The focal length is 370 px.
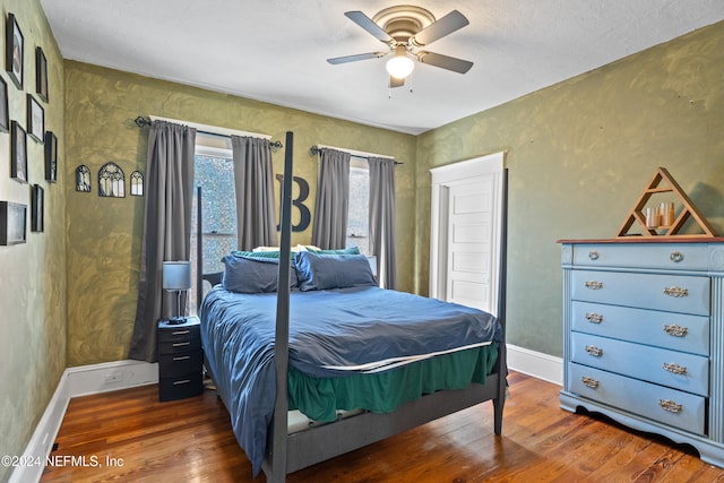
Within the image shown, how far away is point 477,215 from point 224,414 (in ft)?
10.2

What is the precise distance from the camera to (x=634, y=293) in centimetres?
239

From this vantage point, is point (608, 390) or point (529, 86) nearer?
point (608, 390)

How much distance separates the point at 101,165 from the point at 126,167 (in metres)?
0.17

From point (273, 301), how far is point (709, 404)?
8.73ft

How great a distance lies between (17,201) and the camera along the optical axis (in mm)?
1697

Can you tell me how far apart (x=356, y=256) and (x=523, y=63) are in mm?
2116

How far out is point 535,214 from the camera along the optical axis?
3455mm

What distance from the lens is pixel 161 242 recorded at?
3.10 metres

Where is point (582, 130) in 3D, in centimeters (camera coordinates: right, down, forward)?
(182, -92, 310)

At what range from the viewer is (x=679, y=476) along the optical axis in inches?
76.8

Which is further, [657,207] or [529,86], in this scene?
[529,86]

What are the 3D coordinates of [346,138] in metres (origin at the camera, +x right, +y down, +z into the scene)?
(-0.18, -1.18, 4.29)

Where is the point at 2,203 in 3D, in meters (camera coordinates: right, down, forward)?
(-1.37, -0.15, 1.42)

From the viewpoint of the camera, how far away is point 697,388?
212 centimetres

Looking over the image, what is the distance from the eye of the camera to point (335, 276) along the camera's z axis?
328 centimetres

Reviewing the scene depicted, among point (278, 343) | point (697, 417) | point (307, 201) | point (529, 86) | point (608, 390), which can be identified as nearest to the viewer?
point (278, 343)

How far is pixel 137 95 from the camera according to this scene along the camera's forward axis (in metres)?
3.15

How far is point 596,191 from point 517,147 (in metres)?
0.88

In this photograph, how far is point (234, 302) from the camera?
8.42 feet

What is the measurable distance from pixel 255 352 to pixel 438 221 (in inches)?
129

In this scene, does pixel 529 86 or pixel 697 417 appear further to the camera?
pixel 529 86

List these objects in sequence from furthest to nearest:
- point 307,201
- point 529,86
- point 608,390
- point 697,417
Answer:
1. point 307,201
2. point 529,86
3. point 608,390
4. point 697,417
